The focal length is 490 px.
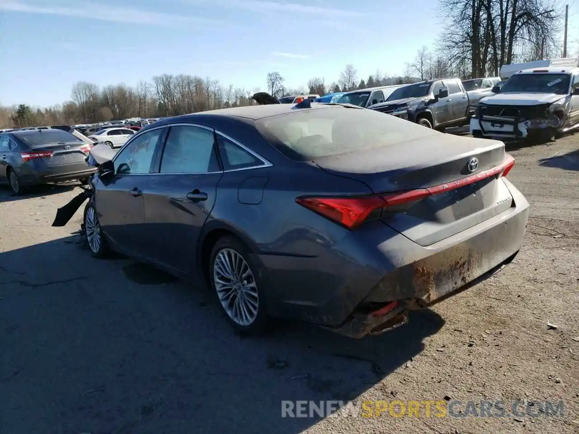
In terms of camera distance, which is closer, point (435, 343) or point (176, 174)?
point (435, 343)

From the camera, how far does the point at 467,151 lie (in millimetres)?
3295

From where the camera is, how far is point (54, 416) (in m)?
2.92

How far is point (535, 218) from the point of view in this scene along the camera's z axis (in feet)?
19.5

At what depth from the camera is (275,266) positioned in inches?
125

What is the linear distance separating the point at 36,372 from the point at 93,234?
9.33 feet

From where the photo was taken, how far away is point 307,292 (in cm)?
304

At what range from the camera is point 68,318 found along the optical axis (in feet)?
14.1

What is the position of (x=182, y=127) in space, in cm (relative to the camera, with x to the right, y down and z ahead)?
(-93, -78, 432)

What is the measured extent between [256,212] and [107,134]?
28660 millimetres

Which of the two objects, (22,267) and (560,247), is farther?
(22,267)

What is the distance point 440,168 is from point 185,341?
2243 mm

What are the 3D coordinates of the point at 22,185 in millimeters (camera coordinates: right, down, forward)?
(-6279, -739, 11586)

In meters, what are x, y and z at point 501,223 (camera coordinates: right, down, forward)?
(1.43, 0.04, 3.34)

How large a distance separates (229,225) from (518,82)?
43.2ft

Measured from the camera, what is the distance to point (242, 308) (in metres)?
3.67

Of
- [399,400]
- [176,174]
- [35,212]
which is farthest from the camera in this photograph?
[35,212]

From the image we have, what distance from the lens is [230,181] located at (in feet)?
11.7

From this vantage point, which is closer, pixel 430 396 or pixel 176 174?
pixel 430 396

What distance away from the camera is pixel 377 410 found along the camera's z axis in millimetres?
2742

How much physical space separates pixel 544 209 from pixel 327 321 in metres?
4.52

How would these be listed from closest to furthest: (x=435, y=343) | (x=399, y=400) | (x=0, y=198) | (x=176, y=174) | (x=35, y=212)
(x=399, y=400)
(x=435, y=343)
(x=176, y=174)
(x=35, y=212)
(x=0, y=198)

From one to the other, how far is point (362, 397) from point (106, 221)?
12.4 feet
